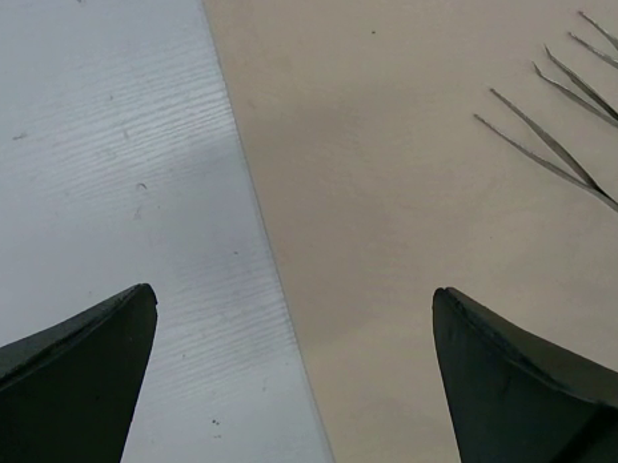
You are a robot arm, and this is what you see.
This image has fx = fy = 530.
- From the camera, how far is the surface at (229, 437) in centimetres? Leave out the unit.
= 34.9
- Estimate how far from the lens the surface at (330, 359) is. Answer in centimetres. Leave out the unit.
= 35.3
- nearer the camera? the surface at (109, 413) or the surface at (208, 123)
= surface at (109, 413)
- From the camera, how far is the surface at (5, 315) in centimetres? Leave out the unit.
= 31.2
